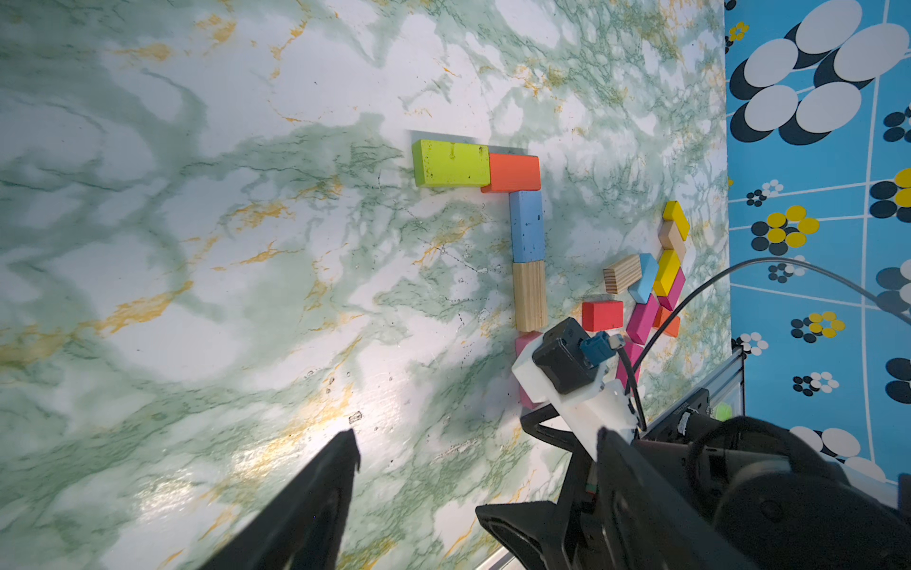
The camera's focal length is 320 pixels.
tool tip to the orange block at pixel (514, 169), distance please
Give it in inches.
8.9 inches
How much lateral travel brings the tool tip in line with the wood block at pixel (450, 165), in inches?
Left by 0.6 inches
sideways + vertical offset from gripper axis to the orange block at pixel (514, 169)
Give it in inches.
Right by 1.5 inches, up by 1.3 inches
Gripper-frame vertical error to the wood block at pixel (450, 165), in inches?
Up by 1.7 inches
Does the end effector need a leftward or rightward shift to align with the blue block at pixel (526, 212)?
Right
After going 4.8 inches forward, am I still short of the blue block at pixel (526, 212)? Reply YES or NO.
YES
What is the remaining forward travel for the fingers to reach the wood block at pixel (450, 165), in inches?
7.2 inches
